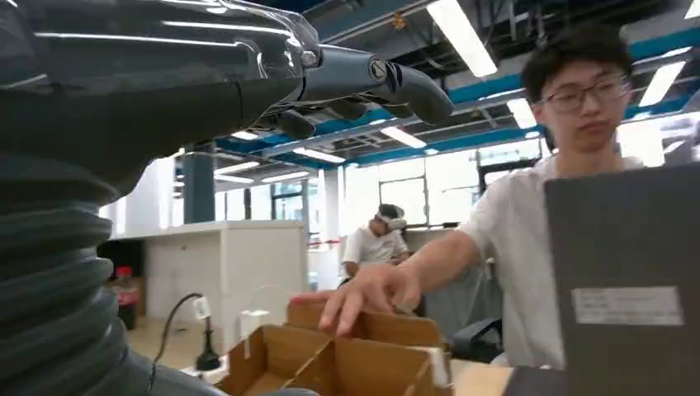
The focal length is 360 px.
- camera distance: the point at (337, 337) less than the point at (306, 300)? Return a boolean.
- True
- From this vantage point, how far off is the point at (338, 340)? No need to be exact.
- About 306 mm
